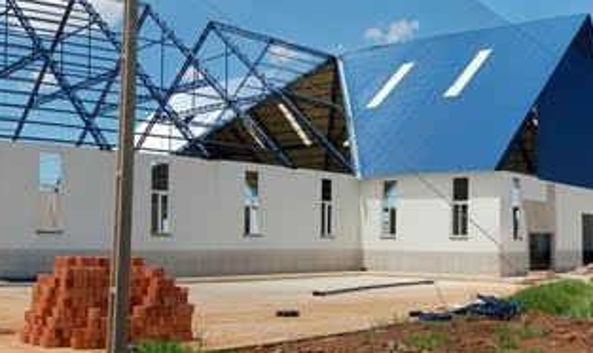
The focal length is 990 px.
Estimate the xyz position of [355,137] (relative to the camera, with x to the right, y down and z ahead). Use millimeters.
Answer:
(2580, -1708, 43305)

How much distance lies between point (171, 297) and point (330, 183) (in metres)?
24.7

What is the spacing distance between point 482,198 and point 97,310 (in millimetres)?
23746

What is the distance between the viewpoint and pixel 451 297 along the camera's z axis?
2742 cm

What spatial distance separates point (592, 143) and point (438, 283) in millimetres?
14326

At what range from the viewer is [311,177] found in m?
39.5

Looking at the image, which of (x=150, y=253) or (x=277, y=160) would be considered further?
(x=277, y=160)

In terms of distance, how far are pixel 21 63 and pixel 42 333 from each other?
20741mm

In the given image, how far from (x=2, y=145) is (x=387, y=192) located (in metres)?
16.4

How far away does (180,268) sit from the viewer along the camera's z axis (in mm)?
34465

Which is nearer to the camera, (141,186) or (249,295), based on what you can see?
(249,295)

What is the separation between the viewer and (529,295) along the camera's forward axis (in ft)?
66.7

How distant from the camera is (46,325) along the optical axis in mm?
15629

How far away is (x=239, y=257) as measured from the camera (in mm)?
36400

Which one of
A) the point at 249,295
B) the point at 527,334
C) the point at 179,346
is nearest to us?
the point at 179,346

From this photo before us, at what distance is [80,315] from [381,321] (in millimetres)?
6023

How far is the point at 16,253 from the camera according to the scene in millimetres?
30263

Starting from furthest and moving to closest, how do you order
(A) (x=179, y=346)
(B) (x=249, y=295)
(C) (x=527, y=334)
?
(B) (x=249, y=295)
(C) (x=527, y=334)
(A) (x=179, y=346)

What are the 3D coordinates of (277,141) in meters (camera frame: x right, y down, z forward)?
(-0.82, -1.54, 43.10)

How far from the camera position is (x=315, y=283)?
33.1 m

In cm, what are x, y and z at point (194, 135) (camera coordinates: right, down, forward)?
(-395, -159, 3835)

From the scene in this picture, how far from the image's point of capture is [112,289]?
12.0 m

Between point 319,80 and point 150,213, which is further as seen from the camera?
point 319,80
